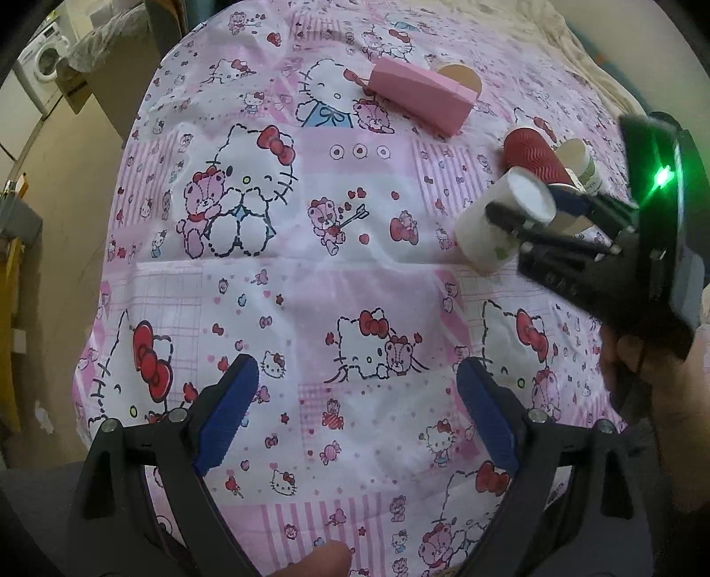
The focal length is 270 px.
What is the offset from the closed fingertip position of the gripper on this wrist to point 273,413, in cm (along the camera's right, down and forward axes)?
(-5.4, 4.9, 2.8)

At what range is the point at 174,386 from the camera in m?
0.14

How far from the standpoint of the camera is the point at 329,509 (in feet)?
0.44

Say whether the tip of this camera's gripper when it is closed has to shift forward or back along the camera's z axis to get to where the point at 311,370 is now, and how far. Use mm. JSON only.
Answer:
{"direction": "forward", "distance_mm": 47}

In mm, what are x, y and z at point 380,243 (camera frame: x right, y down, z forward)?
(19, -33, 222)

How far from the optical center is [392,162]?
0.25 metres

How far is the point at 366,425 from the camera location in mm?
171

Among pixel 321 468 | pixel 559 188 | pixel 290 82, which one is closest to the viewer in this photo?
pixel 321 468

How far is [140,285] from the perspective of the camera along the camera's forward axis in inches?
6.48

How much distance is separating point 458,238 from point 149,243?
0.27m

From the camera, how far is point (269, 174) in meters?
0.21

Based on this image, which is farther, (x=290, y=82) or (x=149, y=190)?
(x=290, y=82)

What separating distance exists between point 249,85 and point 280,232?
187 mm

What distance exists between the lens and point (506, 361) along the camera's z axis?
0.21m

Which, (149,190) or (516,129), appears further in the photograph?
(516,129)

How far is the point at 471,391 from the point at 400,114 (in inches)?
11.87

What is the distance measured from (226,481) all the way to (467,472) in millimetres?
185

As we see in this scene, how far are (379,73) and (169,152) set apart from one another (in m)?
0.24

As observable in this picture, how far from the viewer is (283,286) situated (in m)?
0.19

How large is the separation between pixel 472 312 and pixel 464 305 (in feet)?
0.03

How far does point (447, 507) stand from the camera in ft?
0.53

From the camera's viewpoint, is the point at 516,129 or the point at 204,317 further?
the point at 516,129

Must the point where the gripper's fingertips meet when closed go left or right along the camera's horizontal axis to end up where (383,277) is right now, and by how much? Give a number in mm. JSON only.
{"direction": "right", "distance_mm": 21}

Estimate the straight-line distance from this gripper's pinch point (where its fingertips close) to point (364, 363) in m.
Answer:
0.06

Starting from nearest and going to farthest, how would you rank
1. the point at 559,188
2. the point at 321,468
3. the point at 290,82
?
the point at 321,468
the point at 559,188
the point at 290,82

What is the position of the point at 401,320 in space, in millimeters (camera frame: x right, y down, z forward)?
(34, 28, 207)

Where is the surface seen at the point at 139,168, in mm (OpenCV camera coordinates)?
(-225, -120, 196)
